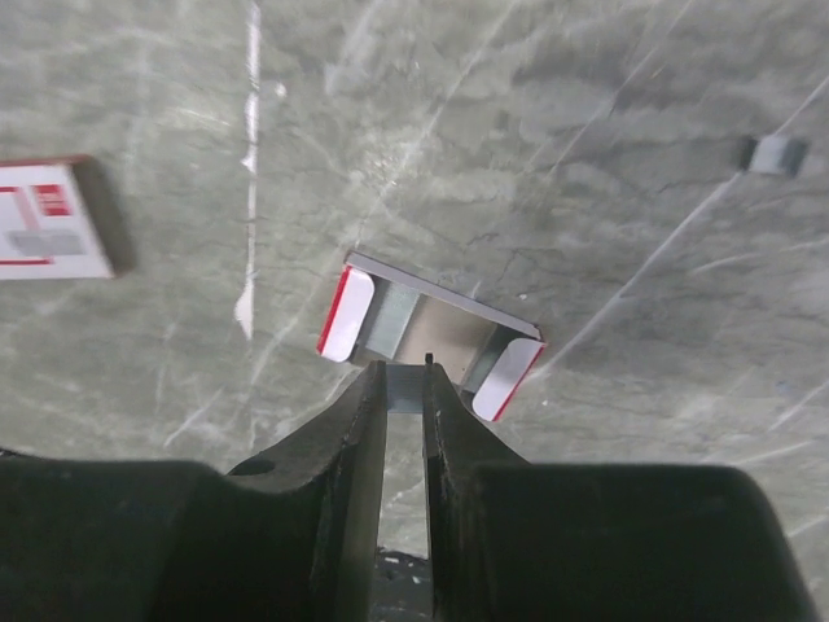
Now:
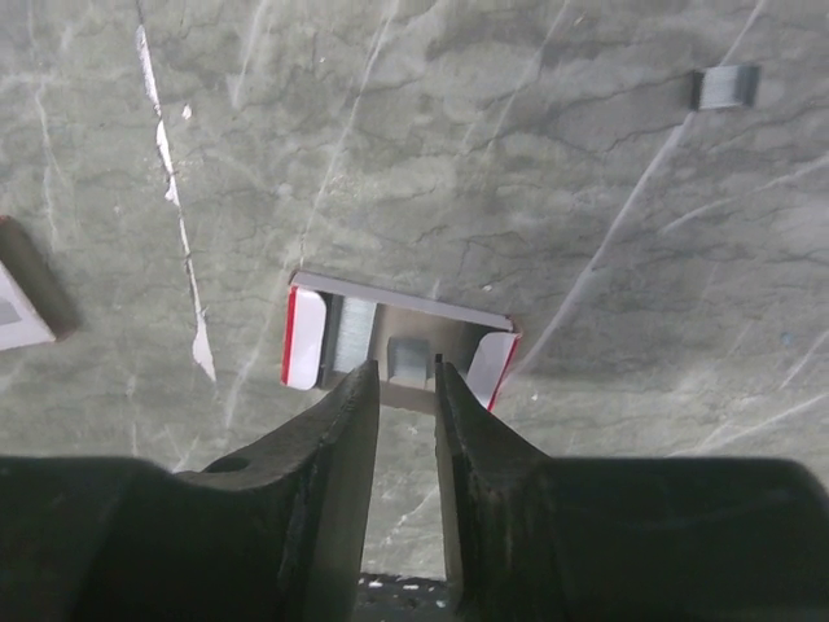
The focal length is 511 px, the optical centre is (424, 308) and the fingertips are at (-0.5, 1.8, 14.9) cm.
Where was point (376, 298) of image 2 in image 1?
[420, 289]
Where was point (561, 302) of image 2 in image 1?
[587, 321]
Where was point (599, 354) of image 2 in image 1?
[611, 373]
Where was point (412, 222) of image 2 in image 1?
[467, 225]
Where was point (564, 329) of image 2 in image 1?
[584, 346]
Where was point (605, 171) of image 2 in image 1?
[652, 210]
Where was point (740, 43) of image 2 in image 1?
[794, 119]
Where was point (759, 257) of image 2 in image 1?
[773, 310]
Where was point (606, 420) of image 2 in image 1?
[605, 434]
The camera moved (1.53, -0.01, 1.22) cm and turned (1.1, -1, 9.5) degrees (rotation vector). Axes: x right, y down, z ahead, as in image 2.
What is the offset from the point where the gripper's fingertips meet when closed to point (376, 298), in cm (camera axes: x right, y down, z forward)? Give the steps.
Same point in image 1: (420, 289)
Lens distortion: small
With the camera's turn undone = (420, 289) rotated by (-1.1, 1, -9.5) degrees = (427, 299)
Shift in x = 427 - 376 = 51 px
Pixels from centre = 427 - 424 = 3 px
Depth = (focal length · move right - pixels from centre · move ahead) / shift = (511 · 1.53 - 3 · 1.22) / 51 = (781.83 - 3.66) / 51 = 778.17 / 51 = 15.3 cm
Right of the camera = (x - centre x) · depth / focal length = (376 - 424) · 15.3 / 511 = -1.4 cm
Down from the camera = (y - centre y) · depth / focal length = (298 - 308) · 15.3 / 511 = -0.3 cm
From the fingertips = (right, down, depth) - fingertips = (-1.4, -0.3, 15.3) - (-0.5, 1.8, 14.9) = (-0.9, -2.1, 0.4) cm
Would the fingertips close on that exact spot? no
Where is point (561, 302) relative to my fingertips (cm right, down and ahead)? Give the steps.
Same point in image 1: (587, 321)
Lens distortion: small
With the camera's turn undone = (587, 321) rotated by (-1.1, 1, -9.5) degrees = (598, 303)
Shift in x = 598 - 561 = 37 px
Pixels from centre = 598 - 424 = 174 px
Depth = (focal length · move right - pixels from centre · move ahead) / shift = (511 · 1.53 - 174 · 1.22) / 37 = (781.83 - 212.28) / 37 = 569.55 / 37 = 15.4 cm
Right of the camera = (x - centre x) · depth / focal length = (561 - 424) · 15.4 / 511 = 4.1 cm
Down from the camera = (y - centre y) · depth / focal length = (302 - 308) · 15.4 / 511 = -0.2 cm
From the fingertips = (right, down, depth) - fingertips = (4.1, -0.2, 15.4) - (-0.5, 1.8, 14.9) = (4.6, -2.0, 0.5) cm
Would the fingertips close on that exact spot? no
